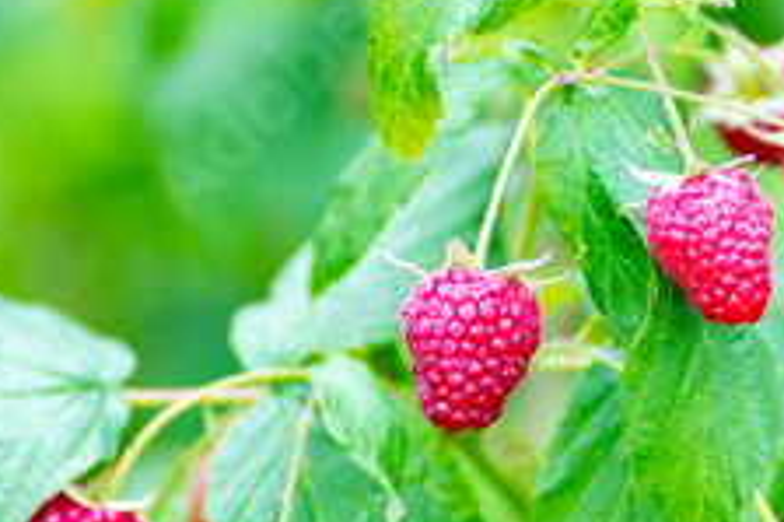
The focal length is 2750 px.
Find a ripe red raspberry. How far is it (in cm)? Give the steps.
Pixel: (470, 341)
Edge pixels: (453, 429), (481, 268)
Apparent size = √((481 - 453)² + (429 - 268)²) = 163 px
Physical size ≈ 2.0 cm
Depth = focal length · physical size / apparent size = 2750 · 2.0 / 163 = 33.7 cm
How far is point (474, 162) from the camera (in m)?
0.400
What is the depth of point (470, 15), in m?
0.339
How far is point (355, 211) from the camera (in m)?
0.373
